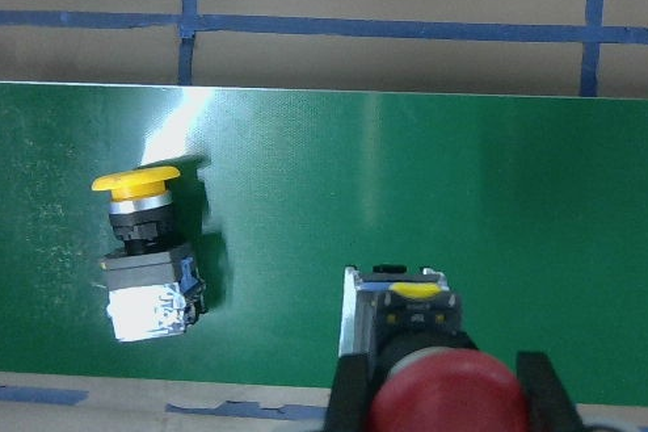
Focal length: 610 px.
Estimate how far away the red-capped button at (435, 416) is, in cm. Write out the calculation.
Physical span: about 3.7 cm
Edges: (369, 416), (527, 416)
Span in pixels = 527 - 369 = 158 px
Depth = focal length * physical span / span in pixels = 610 * 3.7 / 158 = 14.3 cm
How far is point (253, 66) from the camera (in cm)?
37.1
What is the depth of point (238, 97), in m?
0.307
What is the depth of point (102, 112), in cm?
30.8
